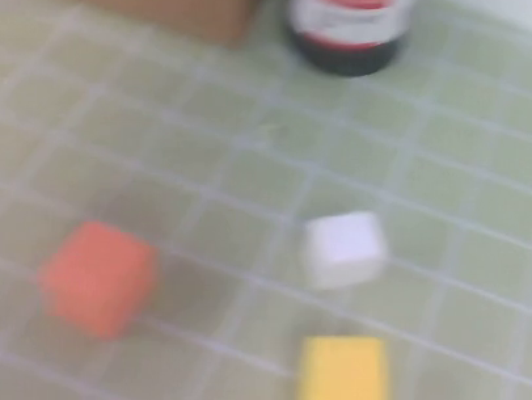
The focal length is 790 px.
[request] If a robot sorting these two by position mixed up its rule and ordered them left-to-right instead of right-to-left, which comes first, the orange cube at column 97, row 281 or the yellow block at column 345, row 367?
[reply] the orange cube
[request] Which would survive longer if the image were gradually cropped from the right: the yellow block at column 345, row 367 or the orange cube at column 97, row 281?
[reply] the orange cube
